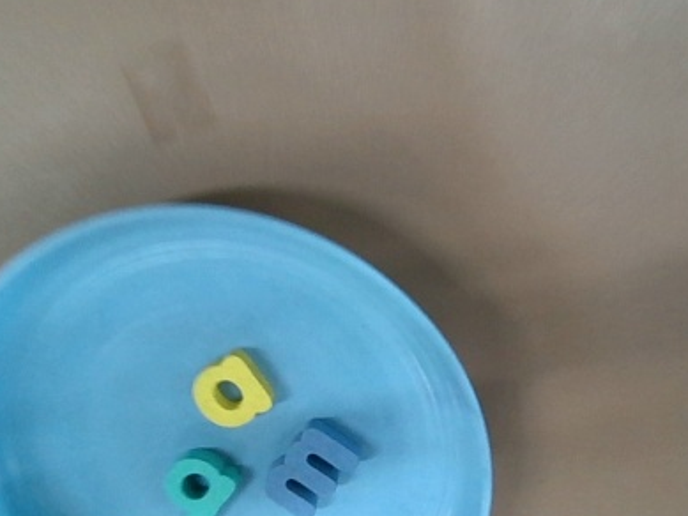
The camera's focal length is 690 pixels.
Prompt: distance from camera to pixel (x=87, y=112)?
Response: approximately 23.2 cm

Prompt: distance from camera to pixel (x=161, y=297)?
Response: approximately 24.0 cm

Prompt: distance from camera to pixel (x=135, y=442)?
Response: approximately 25.9 cm

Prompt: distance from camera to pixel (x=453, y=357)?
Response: approximately 21.5 cm

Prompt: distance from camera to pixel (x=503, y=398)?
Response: approximately 24.5 cm

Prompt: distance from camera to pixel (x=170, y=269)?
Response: approximately 23.5 cm

